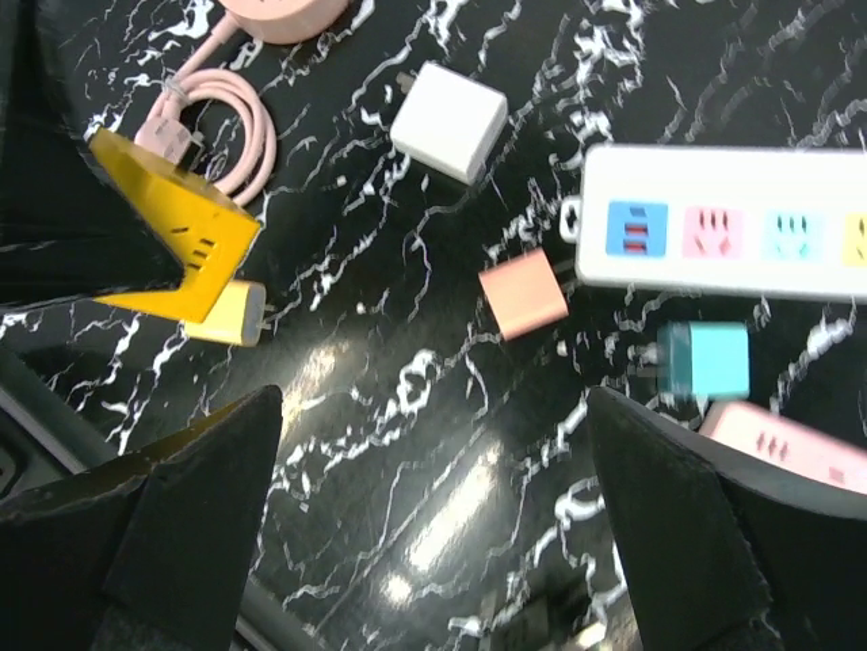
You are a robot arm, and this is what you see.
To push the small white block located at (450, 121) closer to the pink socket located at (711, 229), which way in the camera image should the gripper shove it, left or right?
right

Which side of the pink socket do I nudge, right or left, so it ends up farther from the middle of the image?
left

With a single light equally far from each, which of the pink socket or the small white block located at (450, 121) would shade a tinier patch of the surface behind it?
the pink socket

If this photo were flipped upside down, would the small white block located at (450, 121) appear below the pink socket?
yes

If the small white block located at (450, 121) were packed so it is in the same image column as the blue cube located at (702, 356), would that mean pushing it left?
no

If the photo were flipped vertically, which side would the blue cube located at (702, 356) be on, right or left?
right

